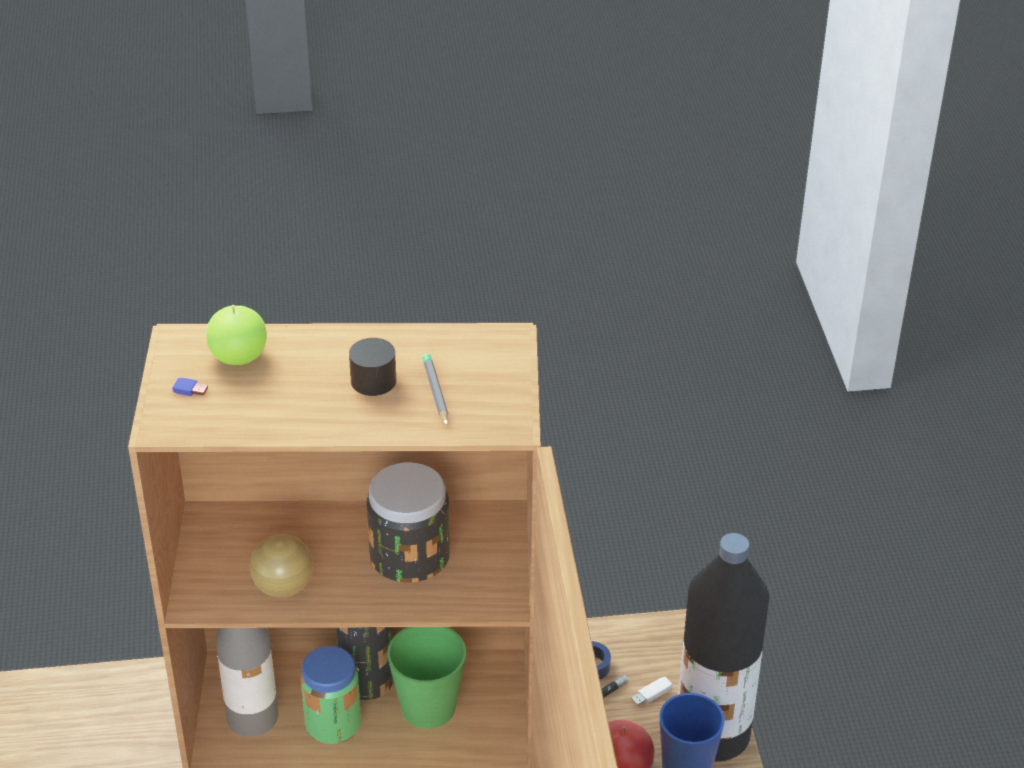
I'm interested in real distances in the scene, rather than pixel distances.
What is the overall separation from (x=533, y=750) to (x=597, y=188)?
2.198m

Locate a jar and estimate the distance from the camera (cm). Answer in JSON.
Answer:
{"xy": [408, 522], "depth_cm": 198.6}

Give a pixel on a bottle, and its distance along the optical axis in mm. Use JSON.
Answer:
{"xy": [726, 640], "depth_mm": 2056}

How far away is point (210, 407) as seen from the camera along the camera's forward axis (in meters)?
1.881

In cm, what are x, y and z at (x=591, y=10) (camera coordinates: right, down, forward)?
(19.6, -92.2, 472.1)

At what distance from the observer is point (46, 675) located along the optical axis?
228.2 centimetres

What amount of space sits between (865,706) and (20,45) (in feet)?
8.750

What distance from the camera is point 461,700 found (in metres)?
2.249

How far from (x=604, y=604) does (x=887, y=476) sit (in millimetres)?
612

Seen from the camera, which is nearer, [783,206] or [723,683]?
[723,683]

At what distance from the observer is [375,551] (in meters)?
2.033

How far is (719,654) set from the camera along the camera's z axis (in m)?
2.073

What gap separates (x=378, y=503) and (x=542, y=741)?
304 mm

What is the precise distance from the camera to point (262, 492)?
213.3cm

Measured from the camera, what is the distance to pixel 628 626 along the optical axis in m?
2.347

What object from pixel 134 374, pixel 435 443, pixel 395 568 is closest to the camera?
pixel 435 443

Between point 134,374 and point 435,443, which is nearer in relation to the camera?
point 435,443

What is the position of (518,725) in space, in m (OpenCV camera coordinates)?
(0.008, 0.397, 2.221)

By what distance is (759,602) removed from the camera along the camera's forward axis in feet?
6.719
